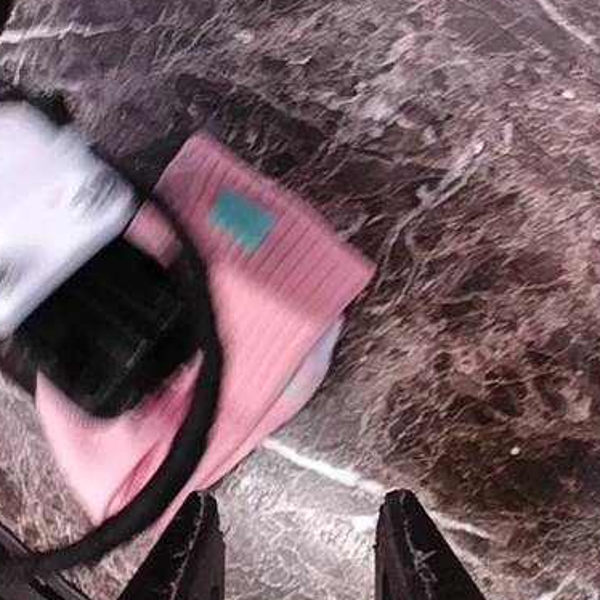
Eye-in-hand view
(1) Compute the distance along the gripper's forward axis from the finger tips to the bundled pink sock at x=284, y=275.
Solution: 3.7 inches in the pointing direction.
